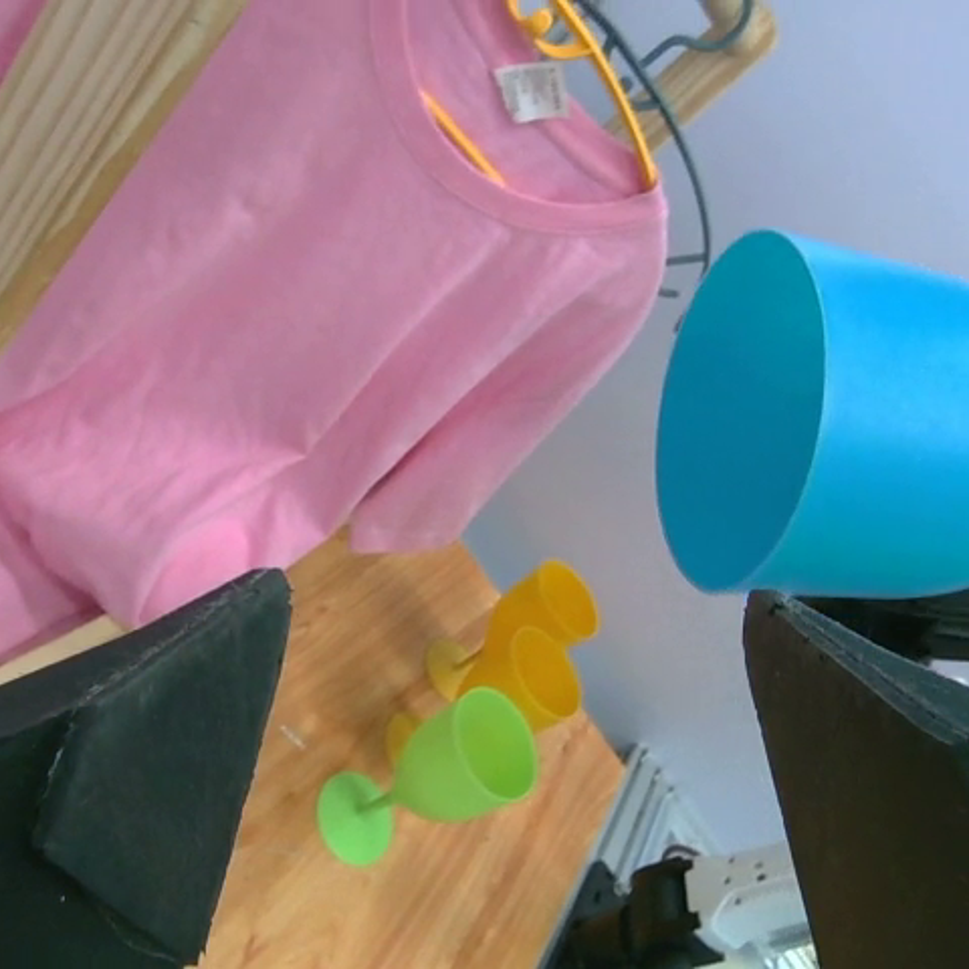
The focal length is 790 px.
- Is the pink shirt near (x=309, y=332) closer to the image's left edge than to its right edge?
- Yes.
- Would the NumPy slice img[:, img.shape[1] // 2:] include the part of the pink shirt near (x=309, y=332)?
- No.
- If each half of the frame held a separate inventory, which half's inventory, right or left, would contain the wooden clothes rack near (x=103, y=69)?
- Left.
